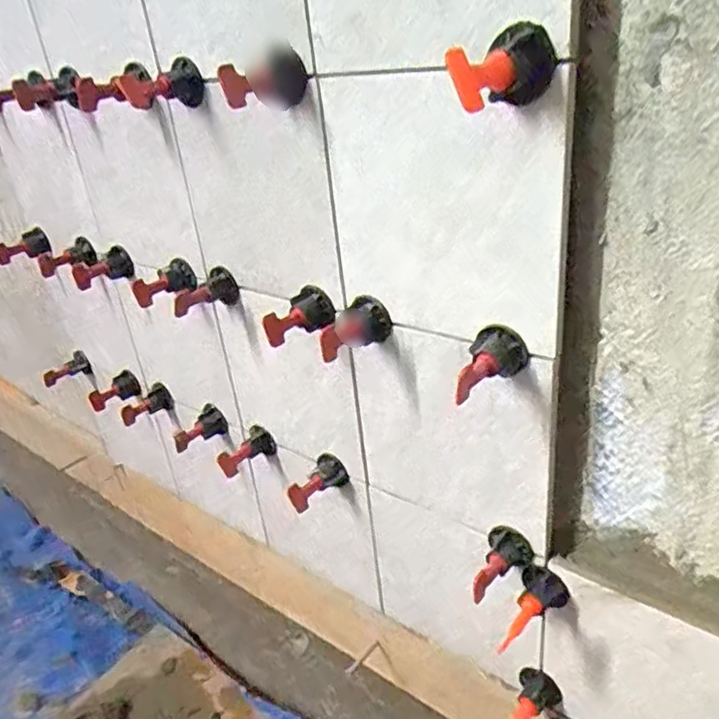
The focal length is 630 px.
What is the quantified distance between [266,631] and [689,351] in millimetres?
690

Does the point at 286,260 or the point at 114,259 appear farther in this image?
the point at 114,259

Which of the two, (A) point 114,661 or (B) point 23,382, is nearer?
(A) point 114,661

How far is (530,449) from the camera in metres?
0.39

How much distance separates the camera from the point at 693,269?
0.30 m

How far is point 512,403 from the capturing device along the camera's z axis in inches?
14.92

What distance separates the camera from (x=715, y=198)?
0.28m

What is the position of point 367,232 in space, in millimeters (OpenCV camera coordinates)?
(5, -79, 389)

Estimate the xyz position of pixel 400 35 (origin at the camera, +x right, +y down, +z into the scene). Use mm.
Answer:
(21, -166, 323)

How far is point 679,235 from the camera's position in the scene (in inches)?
11.69

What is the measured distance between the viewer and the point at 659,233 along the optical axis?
0.30 meters

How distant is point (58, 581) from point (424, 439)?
99.4 centimetres

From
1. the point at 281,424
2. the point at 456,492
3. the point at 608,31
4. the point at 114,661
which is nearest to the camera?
the point at 608,31

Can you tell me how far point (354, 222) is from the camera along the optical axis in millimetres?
391

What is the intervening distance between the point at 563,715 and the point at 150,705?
682mm

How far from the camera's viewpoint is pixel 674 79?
10.63 inches

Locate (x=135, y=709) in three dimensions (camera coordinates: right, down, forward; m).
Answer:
(-0.322, 0.504, 0.910)

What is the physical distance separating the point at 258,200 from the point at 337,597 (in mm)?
395

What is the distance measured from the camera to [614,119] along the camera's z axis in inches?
11.44

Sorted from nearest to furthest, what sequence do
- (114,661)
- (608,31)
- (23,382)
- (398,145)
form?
(608,31) < (398,145) < (114,661) < (23,382)

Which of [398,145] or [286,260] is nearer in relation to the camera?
[398,145]

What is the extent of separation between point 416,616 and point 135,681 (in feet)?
2.00

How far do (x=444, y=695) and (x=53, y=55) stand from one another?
2.108 feet
